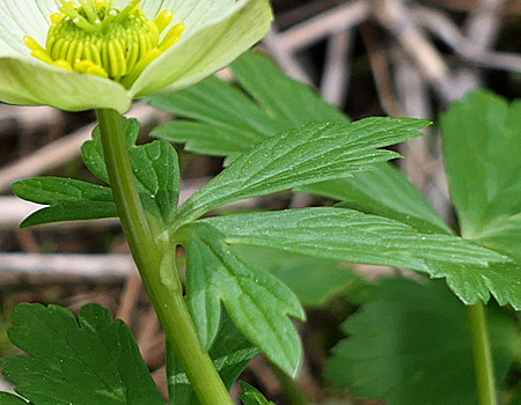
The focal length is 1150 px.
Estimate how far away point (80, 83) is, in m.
0.116
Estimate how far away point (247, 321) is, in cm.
11.8
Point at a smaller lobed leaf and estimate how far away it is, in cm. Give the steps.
Pixel: (144, 168)
Endpoints: (94, 131), (177, 197)
Size in the image = sqrt((177 - 94)**2 + (197 - 131)**2) = 106 px
Physical size ~ 1.3 cm
Distance = focal length * physical size / size in the image = 1150 * 1.3 / 106 = 14.1 cm
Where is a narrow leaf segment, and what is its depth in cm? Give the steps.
Pixel: (302, 160)
Endpoints: (180, 211), (423, 120)
Size in the image = sqrt((423 - 180)**2 + (211 - 120)**2) = 259 px
Physical size ~ 3.0 cm
Distance = focal length * physical size / size in the image = 1150 * 3.0 / 259 = 13.3 cm
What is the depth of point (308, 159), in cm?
13.3
